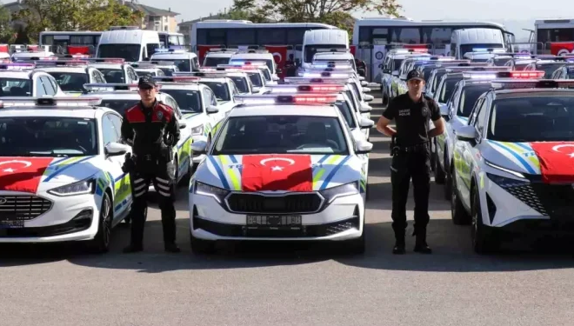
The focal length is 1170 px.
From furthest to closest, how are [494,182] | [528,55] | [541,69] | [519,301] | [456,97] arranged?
[528,55] > [541,69] > [456,97] > [494,182] > [519,301]

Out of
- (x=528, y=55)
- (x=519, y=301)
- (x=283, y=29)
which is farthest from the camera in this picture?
(x=283, y=29)

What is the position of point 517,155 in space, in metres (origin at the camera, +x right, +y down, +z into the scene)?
(2.08, -0.07, 10.60)

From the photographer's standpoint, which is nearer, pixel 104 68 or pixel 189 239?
pixel 189 239

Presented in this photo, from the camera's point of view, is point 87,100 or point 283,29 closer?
point 87,100

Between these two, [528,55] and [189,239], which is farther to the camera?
[528,55]

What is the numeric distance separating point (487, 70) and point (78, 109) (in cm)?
1074

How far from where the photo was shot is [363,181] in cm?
1103

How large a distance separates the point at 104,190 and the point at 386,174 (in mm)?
8241

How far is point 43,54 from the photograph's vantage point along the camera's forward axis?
45750mm

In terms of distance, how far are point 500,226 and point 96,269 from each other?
354 centimetres

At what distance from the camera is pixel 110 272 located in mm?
10060

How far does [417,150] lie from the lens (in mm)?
10865

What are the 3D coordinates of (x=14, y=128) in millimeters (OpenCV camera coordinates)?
(-2774, -354, 11948)

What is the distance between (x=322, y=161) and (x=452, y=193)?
2.73 metres

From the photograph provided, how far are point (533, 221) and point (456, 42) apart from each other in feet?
134

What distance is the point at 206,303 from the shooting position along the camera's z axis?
8.64 m

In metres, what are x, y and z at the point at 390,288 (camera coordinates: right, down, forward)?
(0.82, 0.98, 9.21)

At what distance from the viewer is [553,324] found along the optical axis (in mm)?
7829

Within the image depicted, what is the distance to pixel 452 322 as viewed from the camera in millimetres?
7920

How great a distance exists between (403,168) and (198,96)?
866 cm

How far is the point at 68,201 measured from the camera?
34.6 feet

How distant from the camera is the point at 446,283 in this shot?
9369 mm
